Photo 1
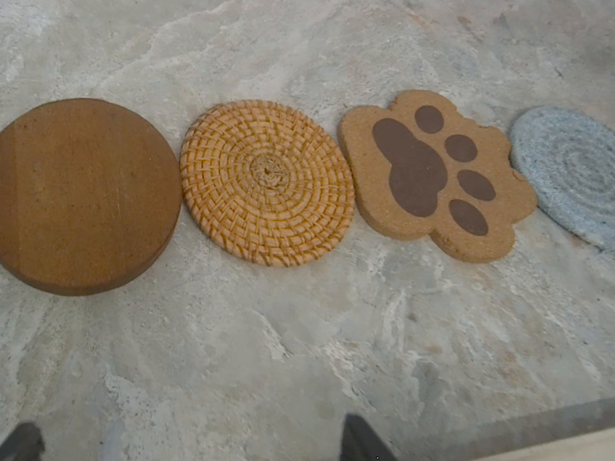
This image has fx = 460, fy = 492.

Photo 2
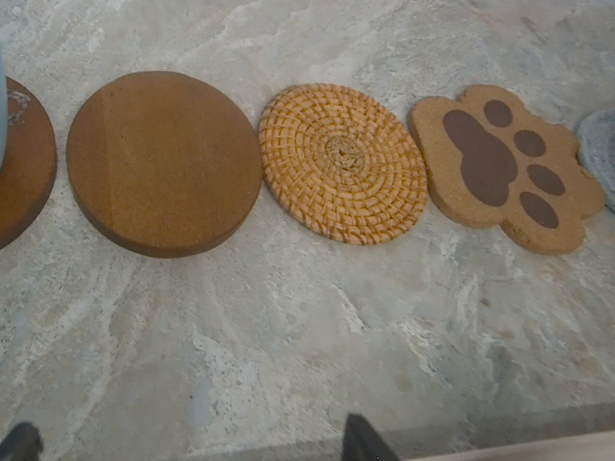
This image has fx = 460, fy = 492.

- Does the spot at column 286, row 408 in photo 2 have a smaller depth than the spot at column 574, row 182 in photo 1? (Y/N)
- Y
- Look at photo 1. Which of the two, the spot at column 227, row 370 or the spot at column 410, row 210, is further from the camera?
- the spot at column 410, row 210
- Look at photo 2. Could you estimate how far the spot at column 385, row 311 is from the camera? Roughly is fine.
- around 26 centimeters
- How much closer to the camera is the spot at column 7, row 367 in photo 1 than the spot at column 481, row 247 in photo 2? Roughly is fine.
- 12 centimeters
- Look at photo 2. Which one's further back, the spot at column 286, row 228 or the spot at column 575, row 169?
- the spot at column 575, row 169
